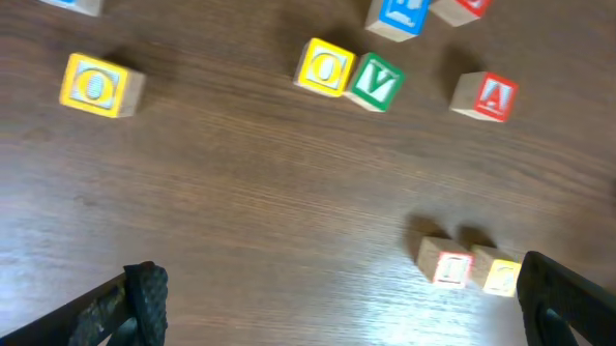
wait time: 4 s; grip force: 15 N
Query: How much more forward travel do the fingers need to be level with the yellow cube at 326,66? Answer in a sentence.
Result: The along-axis distance from the fingertips to the yellow cube at 326,66 works out to 153 mm.
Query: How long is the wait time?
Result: 4 seconds
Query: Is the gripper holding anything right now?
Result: No, the gripper is open and isn't holding anything.
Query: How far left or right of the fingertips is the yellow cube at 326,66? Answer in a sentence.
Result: Relative to the jaws, the side-to-side position of the yellow cube at 326,66 is 3 mm left.
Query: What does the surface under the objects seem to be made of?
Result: Dark brown wood
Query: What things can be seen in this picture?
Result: Several small letter blocks with colored faces are scattered on a brown wooden surface, with two black gripper fingers at the bottom corners.
